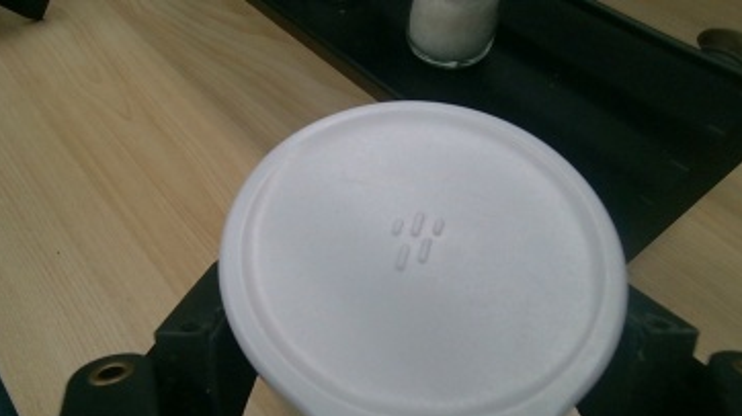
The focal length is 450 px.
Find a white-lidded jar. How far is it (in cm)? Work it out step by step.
Position in the image: (451, 25)
Endpoints: (408, 34), (495, 34)
Span in the image = 495 - 408 = 87 px
Real span ≈ 5.5 cm
Distance = focal length × real span / span in the image = 450 × 5.5 / 87 = 28.4 cm
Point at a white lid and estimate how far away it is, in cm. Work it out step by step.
Position in the image: (425, 265)
Endpoints: (226, 303), (620, 250)
Span in the image = √((620 - 226)² + (303 - 250)²) = 398 px
Real span ≈ 5.8 cm
Distance = focal length × real span / span in the image = 450 × 5.8 / 398 = 6.6 cm
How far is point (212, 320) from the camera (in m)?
0.070
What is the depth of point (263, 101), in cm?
30.5
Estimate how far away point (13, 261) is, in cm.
23.7
